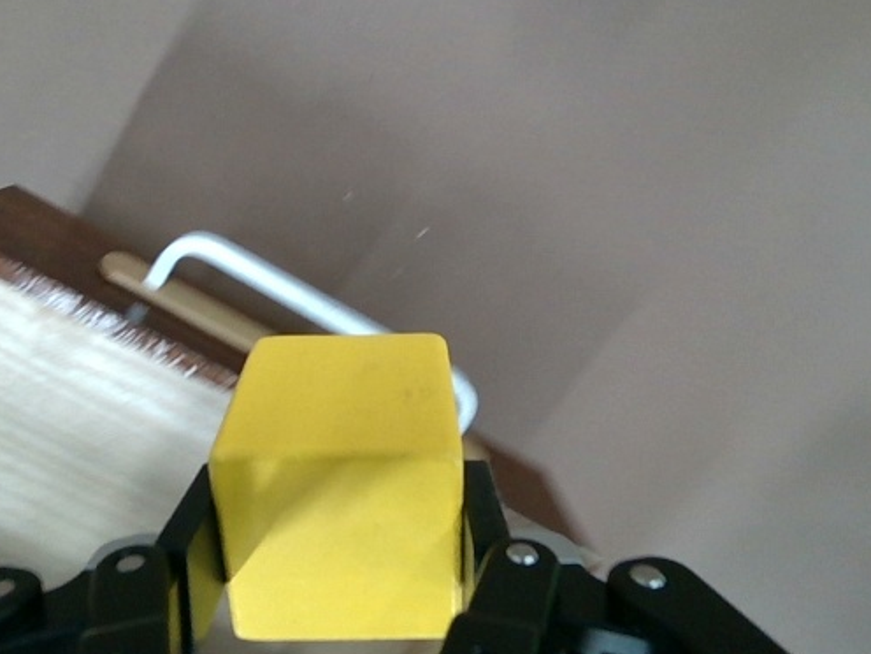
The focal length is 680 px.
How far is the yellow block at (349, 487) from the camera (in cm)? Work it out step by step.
Real size ≈ 4.9 cm
Edges: (211, 490), (464, 486)
Size in the image = √((464 - 211)² + (490 - 486)²) = 253 px
Depth = focal length · real size / size in the image = 680 · 4.9 / 253 = 13.2 cm
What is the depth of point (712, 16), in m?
0.42
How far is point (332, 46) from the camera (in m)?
0.41
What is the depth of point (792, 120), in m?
0.44
